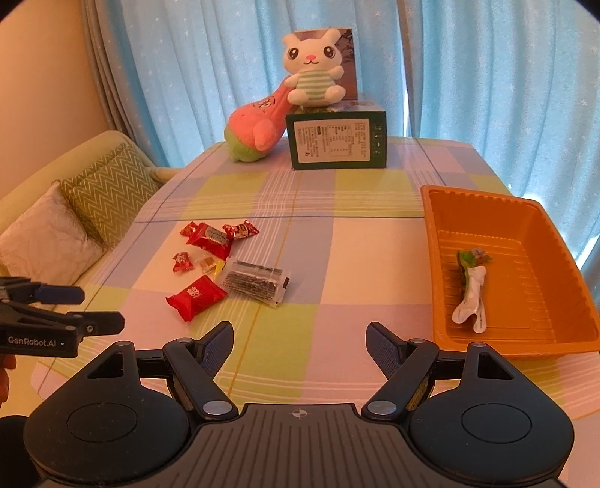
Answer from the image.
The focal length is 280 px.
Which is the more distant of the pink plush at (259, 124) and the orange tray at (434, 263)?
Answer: The pink plush.
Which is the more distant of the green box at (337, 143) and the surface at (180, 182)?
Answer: The surface at (180, 182).
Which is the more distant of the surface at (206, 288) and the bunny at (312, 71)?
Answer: The bunny at (312, 71).
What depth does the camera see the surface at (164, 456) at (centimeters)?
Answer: Around 3.9 centimeters.
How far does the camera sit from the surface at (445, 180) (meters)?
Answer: Around 0.507 meters.
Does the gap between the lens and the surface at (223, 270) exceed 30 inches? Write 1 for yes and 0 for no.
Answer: 0
